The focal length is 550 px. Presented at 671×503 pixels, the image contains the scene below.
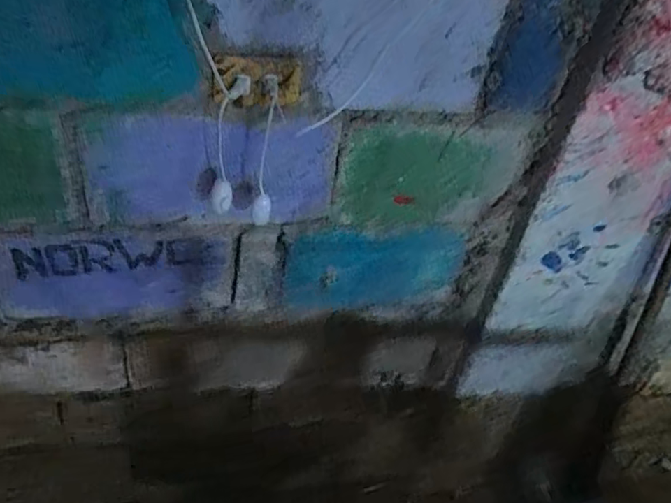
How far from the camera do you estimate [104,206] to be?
0.850 m

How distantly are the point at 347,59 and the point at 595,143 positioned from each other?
16.74 inches

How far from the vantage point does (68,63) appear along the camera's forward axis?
0.693 metres

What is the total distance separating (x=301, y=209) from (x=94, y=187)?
0.331 meters

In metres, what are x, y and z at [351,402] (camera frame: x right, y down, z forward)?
(0.038, 0.361, 1.325)

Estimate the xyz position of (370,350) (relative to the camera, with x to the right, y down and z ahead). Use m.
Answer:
(0.076, 0.217, 1.222)

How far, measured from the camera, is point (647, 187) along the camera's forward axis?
98.8 cm

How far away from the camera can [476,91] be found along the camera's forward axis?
89.0 cm

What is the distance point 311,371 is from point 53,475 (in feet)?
2.137

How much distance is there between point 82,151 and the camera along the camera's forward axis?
0.775m

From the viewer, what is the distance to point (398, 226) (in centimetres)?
102.3

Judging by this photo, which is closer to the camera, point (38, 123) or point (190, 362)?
point (38, 123)

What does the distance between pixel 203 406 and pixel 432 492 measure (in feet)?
2.174

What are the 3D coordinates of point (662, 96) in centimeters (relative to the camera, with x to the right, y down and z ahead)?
(49.4, -23.6, 87.1)

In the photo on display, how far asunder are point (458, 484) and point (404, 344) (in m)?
0.497

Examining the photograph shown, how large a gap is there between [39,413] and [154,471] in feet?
1.110

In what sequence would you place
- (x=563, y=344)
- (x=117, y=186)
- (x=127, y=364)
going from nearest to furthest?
(x=117, y=186) < (x=127, y=364) < (x=563, y=344)

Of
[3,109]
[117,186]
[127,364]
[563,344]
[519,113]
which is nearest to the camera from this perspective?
[3,109]

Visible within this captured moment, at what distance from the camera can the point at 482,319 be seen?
1182 mm

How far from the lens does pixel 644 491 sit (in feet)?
5.025

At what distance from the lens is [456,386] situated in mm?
1284

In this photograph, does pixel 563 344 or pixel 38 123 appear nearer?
pixel 38 123

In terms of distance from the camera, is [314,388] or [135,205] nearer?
[135,205]
